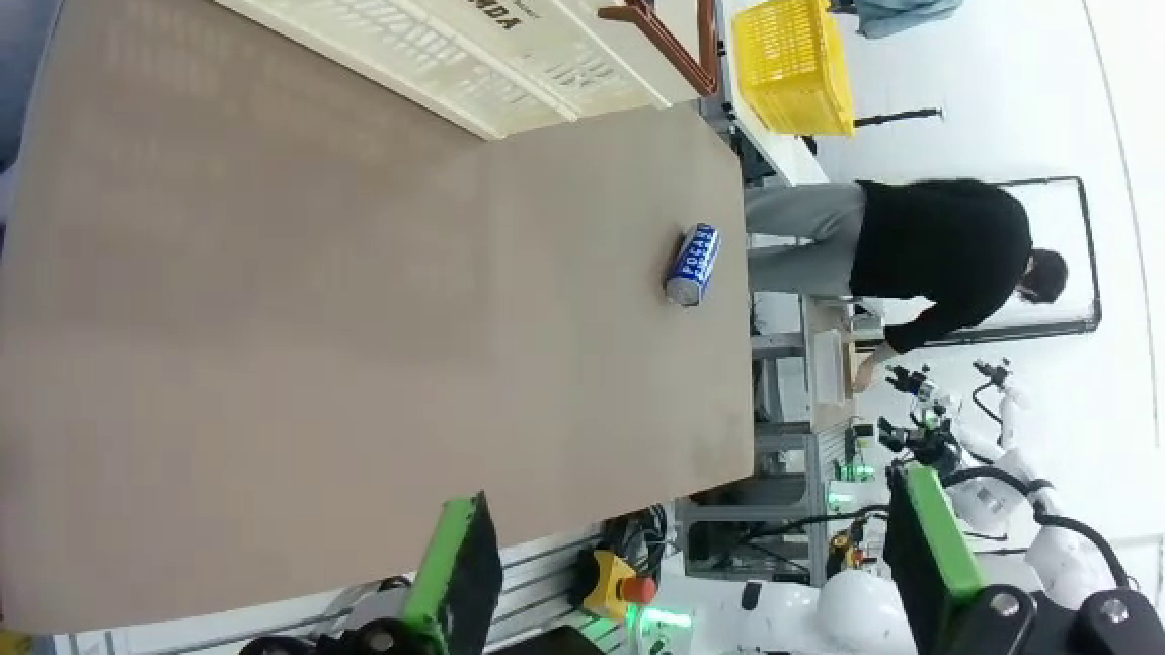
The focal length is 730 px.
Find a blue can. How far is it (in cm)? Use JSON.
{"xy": [691, 270], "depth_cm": 98.7}
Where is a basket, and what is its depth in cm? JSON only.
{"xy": [791, 57], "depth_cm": 147.1}
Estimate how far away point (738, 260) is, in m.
1.302
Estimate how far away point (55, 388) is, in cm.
26.0
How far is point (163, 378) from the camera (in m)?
0.321
